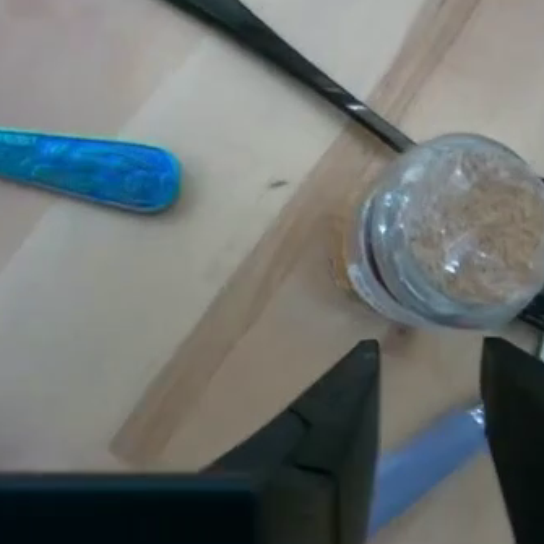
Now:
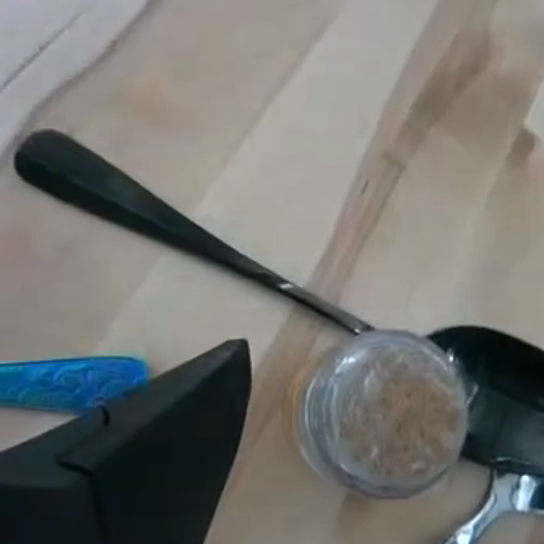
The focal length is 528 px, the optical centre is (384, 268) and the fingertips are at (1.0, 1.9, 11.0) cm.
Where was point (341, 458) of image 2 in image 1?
[406, 271]
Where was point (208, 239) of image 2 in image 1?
[261, 31]
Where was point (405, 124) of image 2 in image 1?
out of view
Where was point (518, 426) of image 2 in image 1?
out of view
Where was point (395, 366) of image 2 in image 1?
[485, 169]
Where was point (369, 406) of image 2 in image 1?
[449, 211]
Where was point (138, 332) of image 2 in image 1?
[169, 124]
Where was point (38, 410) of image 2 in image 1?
[50, 190]
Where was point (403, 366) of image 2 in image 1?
[494, 170]
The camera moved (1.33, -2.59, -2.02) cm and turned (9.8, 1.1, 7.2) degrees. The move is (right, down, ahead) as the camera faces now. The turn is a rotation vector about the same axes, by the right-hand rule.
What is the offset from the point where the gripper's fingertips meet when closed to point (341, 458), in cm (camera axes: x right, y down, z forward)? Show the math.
Match in image 1: (406, 271)
Lens distortion: small
With the camera's turn undone = (406, 271) rotated by (-9.8, -1.1, -7.2) degrees = (402, 360)
Shift in y = 360 - 458 = -98 px
Pixels from centre = 360 - 268 = 92 px
Depth = (focal length * move down - pixels from centre * move ahead) / shift = (528 * (-2.59) - 92 * (-2.02)) / (-98) = (-1367.52 - (-185.84)) / (-98) = -1181.68 / (-98) = 12.1 cm
Right of the camera = (x - centre x) * depth / focal length = (341 - 384) * 12.1 / 528 = -1.0 cm
Down from the camera = (y - centre y) * depth / focal length = (458 - 268) * 12.1 / 528 = 4.4 cm
Offset = (right, down, depth) - fingertips = (-1.0, 4.4, 12.1) - (1.0, 1.9, 11.0) = (-2.0, 2.5, 1.1) cm
Between the fingers? no
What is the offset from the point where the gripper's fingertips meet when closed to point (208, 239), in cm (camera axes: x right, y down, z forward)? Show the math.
Match in image 1: (261, 31)
Lens distortion: small
With the camera's turn undone = (261, 31) rotated by (-9.8, -1.1, -7.2) degrees = (236, 148)
Shift in y = 148 - 239 = -91 px
Pixels from centre = 148 - 268 = -120 px
Depth = (focal length * move down - pixels from centre * move ahead) / shift = (528 * (-2.59) - (-120) * (-2.02)) / (-91) = (-1367.52 - 242.4) / (-91) = -1609.92 / (-91) = 17.7 cm
Right of the camera = (x - centre x) * depth / focal length = (208 - 384) * 17.7 / 528 = -5.9 cm
Down from the camera = (y - centre y) * depth / focal length = (239 - 268) * 17.7 / 528 = -1.0 cm
Offset = (right, down, depth) - fingertips = (-5.9, -1.0, 17.7) - (1.0, 1.9, 11.0) = (-6.9, -2.9, 6.7) cm
Between the fingers? no
